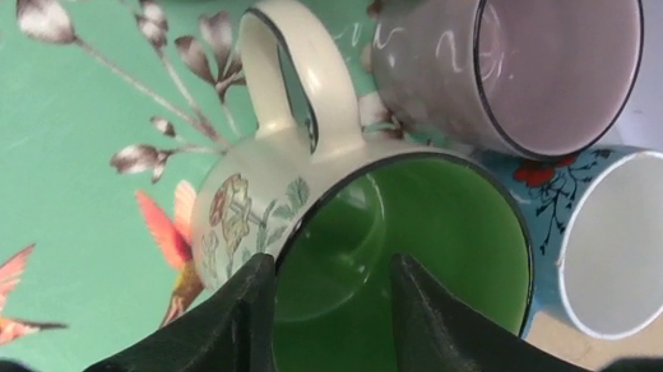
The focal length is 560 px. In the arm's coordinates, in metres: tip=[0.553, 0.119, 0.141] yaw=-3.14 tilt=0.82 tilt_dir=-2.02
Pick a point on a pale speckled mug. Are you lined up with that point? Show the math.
Pale speckled mug: at (506, 51)
Spot straight below the gripper: (226, 196)
Offset right in the picture ≈ 0.145 m
Offset up in the picture ≈ 0.070 m
Picture right, in the arm's axes = (cos(yaw), sin(yaw)) = (cos(-3.14), sin(-3.14)) = (-1.000, -0.002)
Picture up, in the arm's axes = (-sin(yaw), cos(yaw)) = (0.002, -1.000)
Move = offset right × picture right + offset up × picture up = 0.145 × (-1.000, -0.002) + 0.070 × (0.002, -1.000) = (-0.145, -0.070) m
New position = tip + move = (0.553, 0.119) + (-0.145, -0.070) = (0.408, 0.049) m
Length of the move = √((-0.145)² + (-0.070)²) = 0.161 m
Lined up (within 0.02 m)? 0.161 ≥ 0.02, so no
